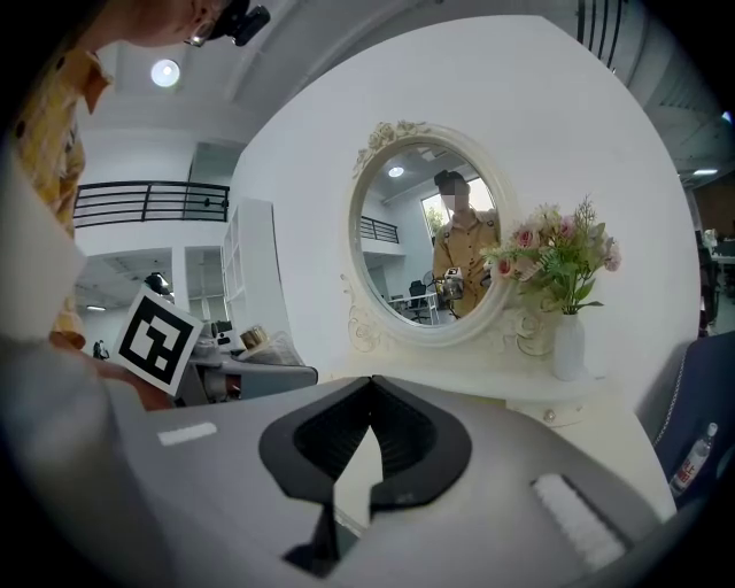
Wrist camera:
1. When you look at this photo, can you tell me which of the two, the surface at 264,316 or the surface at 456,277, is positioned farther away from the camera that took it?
surface at 264,316
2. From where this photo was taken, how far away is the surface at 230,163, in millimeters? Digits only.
2911
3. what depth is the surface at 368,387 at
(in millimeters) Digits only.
95
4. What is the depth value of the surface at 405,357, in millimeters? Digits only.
520
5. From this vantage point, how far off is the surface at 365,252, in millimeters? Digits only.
600
